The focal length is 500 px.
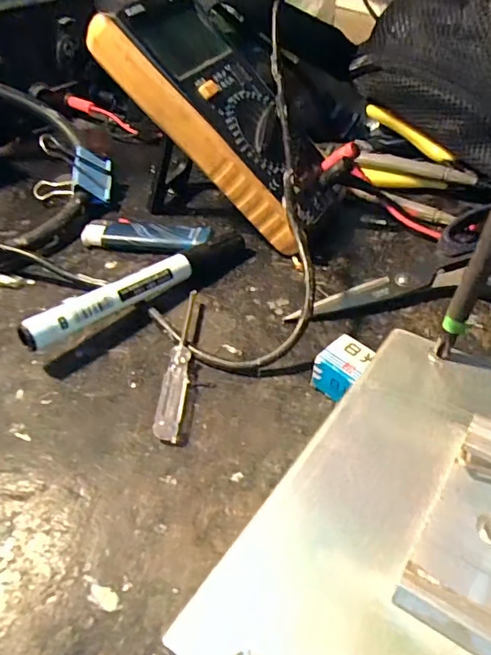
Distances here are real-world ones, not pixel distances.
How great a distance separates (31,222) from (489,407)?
0.321 m

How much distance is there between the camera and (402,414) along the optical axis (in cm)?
13.1

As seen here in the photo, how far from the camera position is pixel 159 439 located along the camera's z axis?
0.693 ft

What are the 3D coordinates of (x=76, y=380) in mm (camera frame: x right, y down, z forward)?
(-80, 25, 238)

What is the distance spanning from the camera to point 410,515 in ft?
0.357

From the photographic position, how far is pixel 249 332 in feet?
0.862

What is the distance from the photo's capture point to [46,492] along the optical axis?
0.193 metres

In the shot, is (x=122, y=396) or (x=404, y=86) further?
(x=404, y=86)

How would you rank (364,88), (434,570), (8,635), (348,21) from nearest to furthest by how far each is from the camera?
1. (434,570)
2. (8,635)
3. (364,88)
4. (348,21)

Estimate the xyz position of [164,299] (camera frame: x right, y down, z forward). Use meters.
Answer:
(-0.046, -0.016, 0.281)

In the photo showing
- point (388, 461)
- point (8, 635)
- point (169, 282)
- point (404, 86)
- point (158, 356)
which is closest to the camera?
point (388, 461)

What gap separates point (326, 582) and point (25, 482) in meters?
0.141

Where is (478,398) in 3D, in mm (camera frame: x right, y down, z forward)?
(63, 19, 135)

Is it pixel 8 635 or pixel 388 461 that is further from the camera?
pixel 8 635

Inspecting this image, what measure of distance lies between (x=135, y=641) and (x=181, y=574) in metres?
0.024

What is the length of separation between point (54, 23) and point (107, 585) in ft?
1.507

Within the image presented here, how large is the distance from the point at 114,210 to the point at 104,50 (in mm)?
113

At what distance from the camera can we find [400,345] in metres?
0.149

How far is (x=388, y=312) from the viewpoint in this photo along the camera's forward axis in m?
0.274

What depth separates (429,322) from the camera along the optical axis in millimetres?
267

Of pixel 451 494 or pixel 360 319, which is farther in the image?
pixel 360 319

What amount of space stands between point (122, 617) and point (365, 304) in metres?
0.185

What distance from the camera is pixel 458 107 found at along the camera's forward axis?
0.332m
